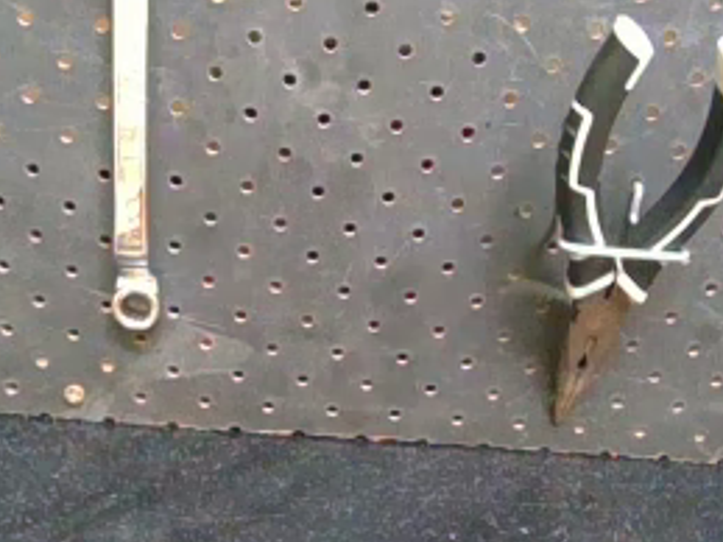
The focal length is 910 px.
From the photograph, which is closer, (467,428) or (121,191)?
(121,191)

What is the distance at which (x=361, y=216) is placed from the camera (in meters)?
0.338

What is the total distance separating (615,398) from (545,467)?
0.132 ft

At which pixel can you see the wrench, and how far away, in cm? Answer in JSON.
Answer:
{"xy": [129, 74], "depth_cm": 30.9}

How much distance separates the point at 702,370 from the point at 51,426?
0.265 metres

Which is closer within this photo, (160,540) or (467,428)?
(160,540)

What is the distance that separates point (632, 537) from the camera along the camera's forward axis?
13.25 inches

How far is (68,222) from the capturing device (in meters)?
0.334

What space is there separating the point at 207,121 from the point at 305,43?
0.044m

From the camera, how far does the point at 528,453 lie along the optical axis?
14.81 inches

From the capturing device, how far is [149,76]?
12.47 inches

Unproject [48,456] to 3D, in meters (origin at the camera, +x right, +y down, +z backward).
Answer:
(-0.121, 0.072, -0.342)

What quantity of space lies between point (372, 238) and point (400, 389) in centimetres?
6.6

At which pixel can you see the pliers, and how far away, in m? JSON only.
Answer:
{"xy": [584, 199], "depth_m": 0.296}

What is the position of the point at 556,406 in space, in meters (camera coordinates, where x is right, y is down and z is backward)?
(0.079, 0.056, -0.368)

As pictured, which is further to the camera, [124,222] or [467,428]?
[467,428]

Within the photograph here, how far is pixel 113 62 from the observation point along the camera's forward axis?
309mm

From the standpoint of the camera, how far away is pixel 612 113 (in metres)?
0.280

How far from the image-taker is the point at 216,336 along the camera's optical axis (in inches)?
13.91
